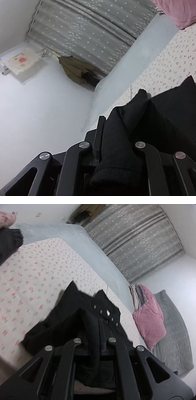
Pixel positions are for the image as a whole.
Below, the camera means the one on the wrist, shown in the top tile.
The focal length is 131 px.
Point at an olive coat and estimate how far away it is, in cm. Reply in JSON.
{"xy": [76, 70], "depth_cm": 257.8}
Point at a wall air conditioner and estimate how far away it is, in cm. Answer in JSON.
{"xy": [21, 62], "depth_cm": 196.1}
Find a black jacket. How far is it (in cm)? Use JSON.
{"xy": [186, 123], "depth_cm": 27.1}
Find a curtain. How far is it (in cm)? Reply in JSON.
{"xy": [95, 5], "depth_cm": 218.8}
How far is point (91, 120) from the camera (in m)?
1.219
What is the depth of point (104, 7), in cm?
220.7
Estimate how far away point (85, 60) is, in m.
2.829
